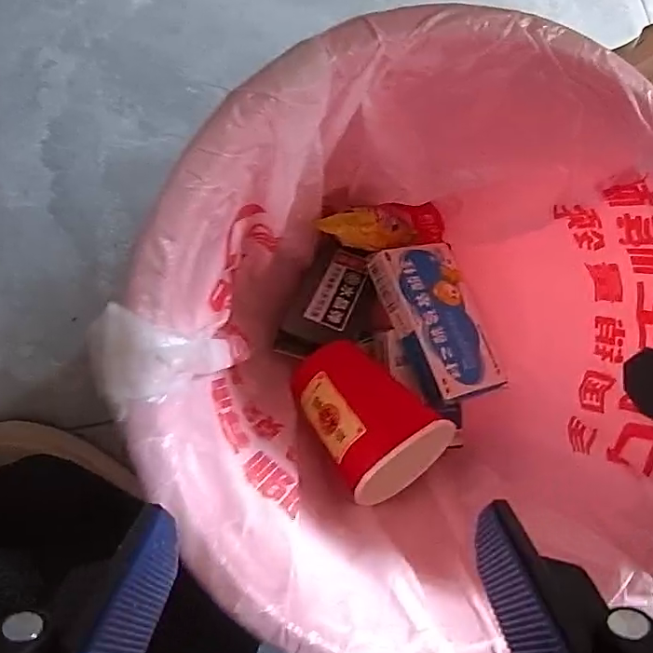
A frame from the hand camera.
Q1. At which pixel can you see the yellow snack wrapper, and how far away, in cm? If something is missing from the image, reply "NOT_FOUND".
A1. x=368, y=225, 35.1 centimetres

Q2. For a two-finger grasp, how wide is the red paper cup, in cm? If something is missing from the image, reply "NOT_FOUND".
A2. Just about 5.9 centimetres.

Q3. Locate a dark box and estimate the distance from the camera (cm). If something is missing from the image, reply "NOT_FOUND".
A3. x=335, y=305, 37.4 centimetres

